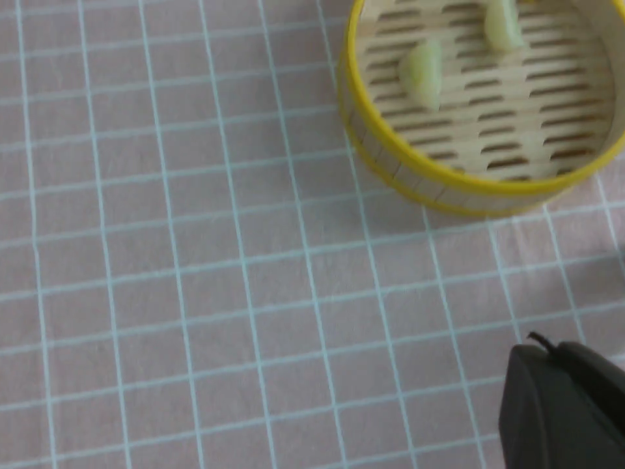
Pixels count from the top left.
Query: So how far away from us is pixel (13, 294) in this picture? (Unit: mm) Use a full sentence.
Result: In this image, the depth of pixel (13, 294) is roughly 428 mm.
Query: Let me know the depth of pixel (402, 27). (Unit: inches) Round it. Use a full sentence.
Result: Relative to the camera, pixel (402, 27) sits at a depth of 19 in.
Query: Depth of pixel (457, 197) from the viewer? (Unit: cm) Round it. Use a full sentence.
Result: Seen from the camera, pixel (457, 197) lies at a depth of 44 cm.
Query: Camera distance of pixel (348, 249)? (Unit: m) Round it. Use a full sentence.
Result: From the lens, pixel (348, 249) is about 0.46 m away.
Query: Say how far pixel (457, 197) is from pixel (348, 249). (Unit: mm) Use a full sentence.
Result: A straight line from pixel (457, 197) to pixel (348, 249) would be 91 mm long.
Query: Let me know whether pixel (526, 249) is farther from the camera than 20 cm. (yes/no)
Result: yes
